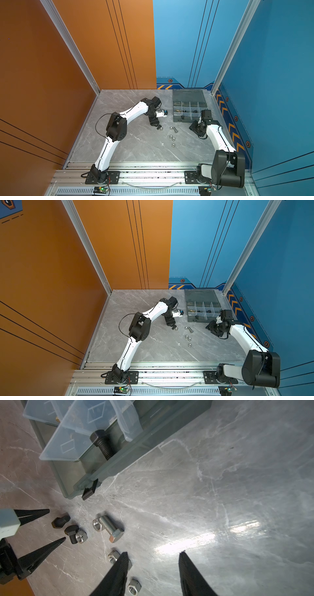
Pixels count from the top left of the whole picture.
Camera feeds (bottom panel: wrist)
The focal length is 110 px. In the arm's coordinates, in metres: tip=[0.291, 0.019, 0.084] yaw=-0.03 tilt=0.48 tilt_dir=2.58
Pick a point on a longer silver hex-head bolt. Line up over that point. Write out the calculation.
Longer silver hex-head bolt: at (110, 527)
Spot straight below the gripper: (175, 521)
Gap right in the picture ≈ -0.115 m
Gap up in the picture ≈ -0.026 m
Picture right, in the arm's axes = (cos(yaw), sin(yaw)) = (cos(-0.03), sin(-0.03)) = (1.000, -0.030)
Picture up, in the arm's axes = (-sin(yaw), cos(yaw)) = (0.030, 1.000)
Move = gap right · picture right + gap up · picture up = -0.115 · (1.000, -0.030) + (-0.026) · (0.030, 1.000) = (-0.116, -0.023) m
Goal = tip + move = (0.291, 0.019) + (-0.116, -0.023) = (0.175, -0.004) m
Length of the move = √((-0.116)² + (-0.023)²) = 0.118 m
Lined up to begin with (within 0.02 m)? 0.118 ≥ 0.02, so no
